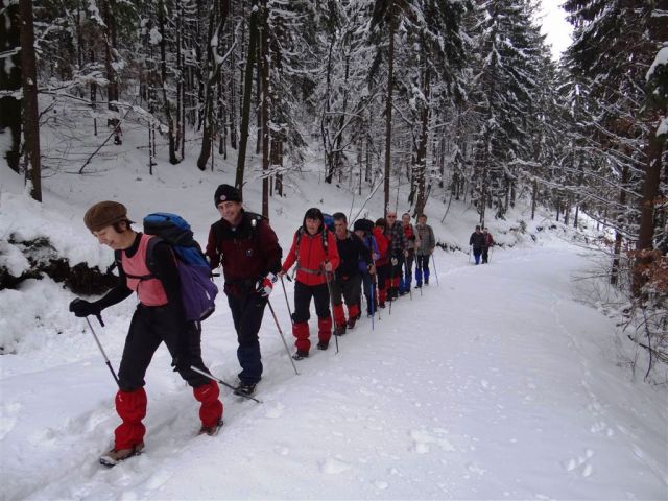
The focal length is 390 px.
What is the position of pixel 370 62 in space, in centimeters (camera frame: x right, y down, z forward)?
(178, -929, 1920)

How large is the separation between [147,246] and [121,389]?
4.29 feet

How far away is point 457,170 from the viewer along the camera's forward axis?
3017cm

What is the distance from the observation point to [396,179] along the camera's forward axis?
105 ft

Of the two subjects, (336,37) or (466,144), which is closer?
(336,37)

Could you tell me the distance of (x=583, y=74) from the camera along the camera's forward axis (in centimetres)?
1359

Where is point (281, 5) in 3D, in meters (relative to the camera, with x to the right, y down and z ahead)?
(-2.31, -10.73, 17.08)

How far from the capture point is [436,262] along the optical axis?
20.2m

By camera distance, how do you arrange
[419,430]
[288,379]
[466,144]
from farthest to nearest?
1. [466,144]
2. [288,379]
3. [419,430]

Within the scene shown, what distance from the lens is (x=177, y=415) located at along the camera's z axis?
4.11 meters

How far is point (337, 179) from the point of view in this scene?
3123cm

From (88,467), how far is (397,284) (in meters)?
8.17

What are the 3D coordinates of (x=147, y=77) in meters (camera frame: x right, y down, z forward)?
(-7.08, -6.56, 14.80)

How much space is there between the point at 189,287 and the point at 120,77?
42.0 feet

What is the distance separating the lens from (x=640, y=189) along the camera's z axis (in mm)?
12992

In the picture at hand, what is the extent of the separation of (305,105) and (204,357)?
89.4 ft

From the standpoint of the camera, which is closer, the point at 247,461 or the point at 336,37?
the point at 247,461

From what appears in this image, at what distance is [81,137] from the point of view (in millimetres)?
18359

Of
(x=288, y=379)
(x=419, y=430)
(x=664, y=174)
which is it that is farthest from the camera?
(x=664, y=174)

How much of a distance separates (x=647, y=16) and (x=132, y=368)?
38.9ft

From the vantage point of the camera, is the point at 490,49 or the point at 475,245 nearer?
the point at 475,245

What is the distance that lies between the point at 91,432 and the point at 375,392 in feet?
9.55

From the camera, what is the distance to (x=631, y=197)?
13727 mm
